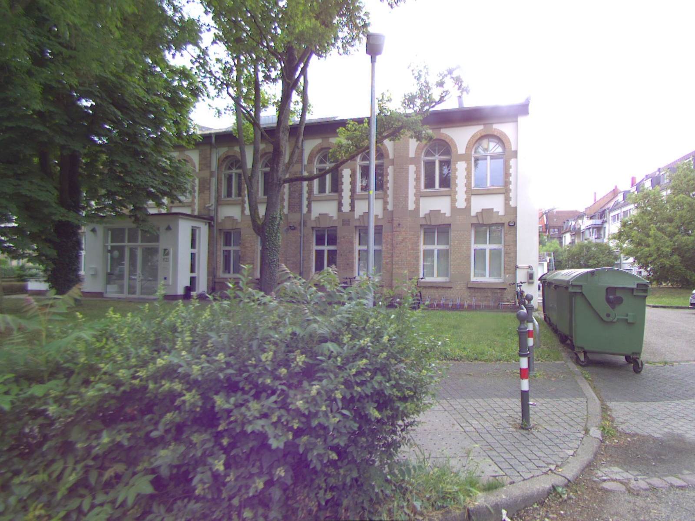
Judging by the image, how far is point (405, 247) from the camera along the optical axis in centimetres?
1790

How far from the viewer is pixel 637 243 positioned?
26.9m

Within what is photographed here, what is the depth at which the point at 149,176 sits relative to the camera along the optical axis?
1379 centimetres

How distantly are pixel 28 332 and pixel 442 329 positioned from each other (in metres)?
7.35

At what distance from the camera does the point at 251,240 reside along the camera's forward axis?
2059 cm

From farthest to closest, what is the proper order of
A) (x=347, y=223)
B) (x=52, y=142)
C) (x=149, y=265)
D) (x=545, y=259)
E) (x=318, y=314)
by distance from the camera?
(x=545, y=259)
(x=149, y=265)
(x=347, y=223)
(x=52, y=142)
(x=318, y=314)

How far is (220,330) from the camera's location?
832cm

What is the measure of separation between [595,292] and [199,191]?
1927cm

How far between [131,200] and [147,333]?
23.2 ft

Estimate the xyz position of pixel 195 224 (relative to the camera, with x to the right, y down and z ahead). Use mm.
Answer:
(-7235, -1648, 20915)

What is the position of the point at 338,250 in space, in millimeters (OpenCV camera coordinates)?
(-374, -429, 19016)

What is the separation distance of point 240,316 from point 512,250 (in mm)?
11056

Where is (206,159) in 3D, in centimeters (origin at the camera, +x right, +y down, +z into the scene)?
(-692, -479, 2153)

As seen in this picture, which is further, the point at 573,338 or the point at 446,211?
the point at 446,211

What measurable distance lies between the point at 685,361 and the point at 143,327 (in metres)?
9.62

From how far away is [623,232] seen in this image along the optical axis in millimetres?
28820

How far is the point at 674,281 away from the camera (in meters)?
26.5

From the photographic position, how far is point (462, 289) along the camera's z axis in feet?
56.1

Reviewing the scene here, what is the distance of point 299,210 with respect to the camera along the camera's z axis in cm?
1957

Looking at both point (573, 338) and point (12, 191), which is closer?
point (573, 338)

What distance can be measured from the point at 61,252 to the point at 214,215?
756cm

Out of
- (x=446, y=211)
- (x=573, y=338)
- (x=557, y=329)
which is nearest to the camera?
(x=573, y=338)
